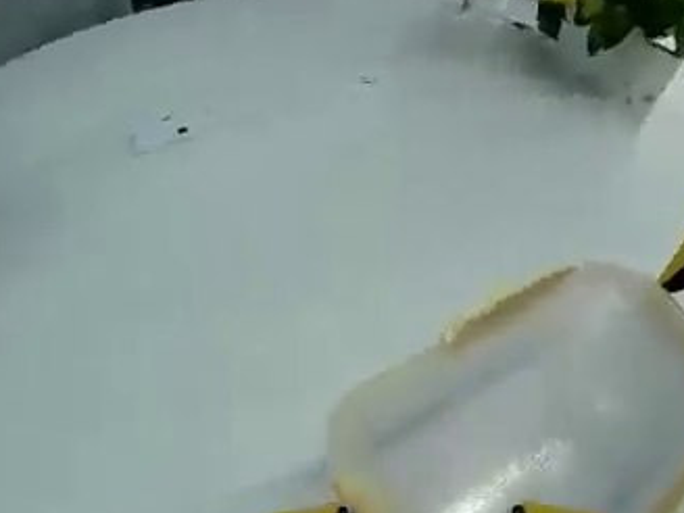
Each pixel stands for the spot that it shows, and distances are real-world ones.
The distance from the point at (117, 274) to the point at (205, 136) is 6.6 in.
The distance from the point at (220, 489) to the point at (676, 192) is 19.6 in.
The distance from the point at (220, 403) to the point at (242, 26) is 24.4 in.
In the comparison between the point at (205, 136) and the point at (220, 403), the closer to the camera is the point at (220, 403).
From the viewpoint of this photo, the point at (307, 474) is 7.5 in away.
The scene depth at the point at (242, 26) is 25.0 in.
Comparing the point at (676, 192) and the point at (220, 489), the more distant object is the point at (676, 192).
